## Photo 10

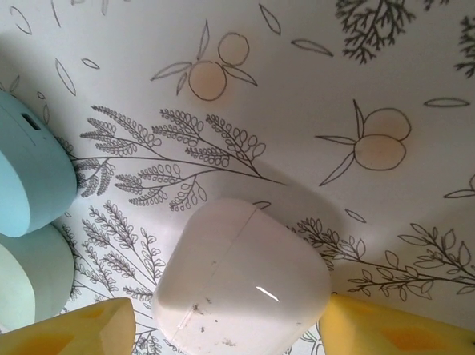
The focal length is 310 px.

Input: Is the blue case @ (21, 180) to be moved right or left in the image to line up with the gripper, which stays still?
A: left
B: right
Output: B: right
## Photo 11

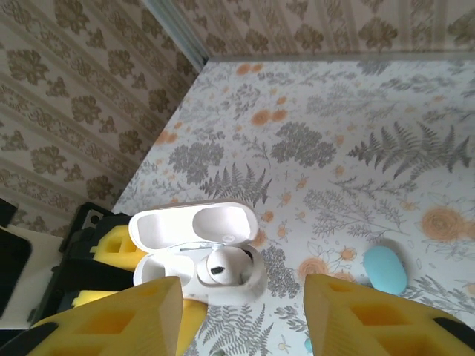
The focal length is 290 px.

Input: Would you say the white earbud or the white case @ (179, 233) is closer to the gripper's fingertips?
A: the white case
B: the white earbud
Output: B: the white earbud
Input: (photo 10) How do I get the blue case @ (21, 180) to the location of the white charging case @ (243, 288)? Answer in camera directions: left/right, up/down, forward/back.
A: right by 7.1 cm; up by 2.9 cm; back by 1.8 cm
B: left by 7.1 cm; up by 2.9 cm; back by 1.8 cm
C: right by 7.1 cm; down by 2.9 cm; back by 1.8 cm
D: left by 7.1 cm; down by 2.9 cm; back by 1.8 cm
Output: C: right by 7.1 cm; down by 2.9 cm; back by 1.8 cm
